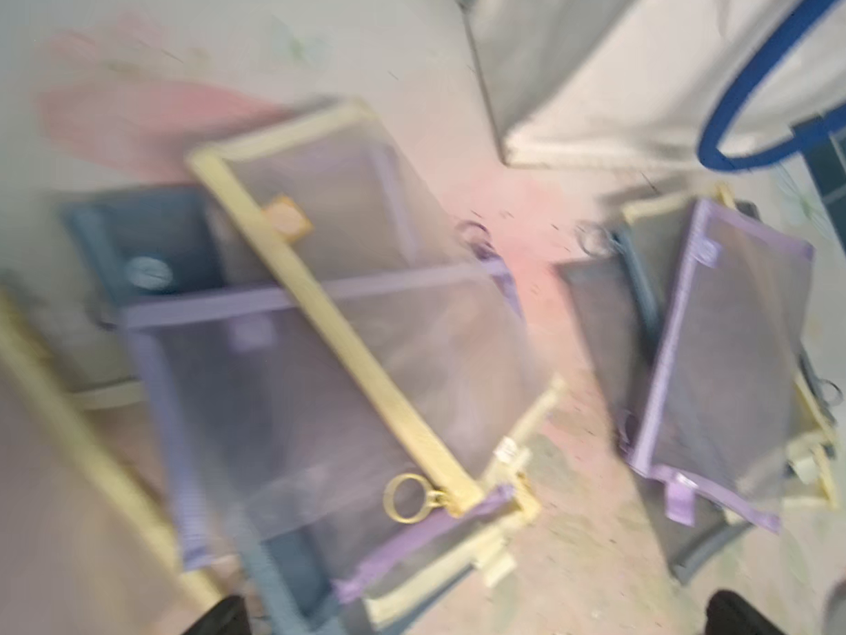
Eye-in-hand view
The gap from the gripper tips to the yellow-trimmed pouch near <359, 293> is around 21.4 cm.
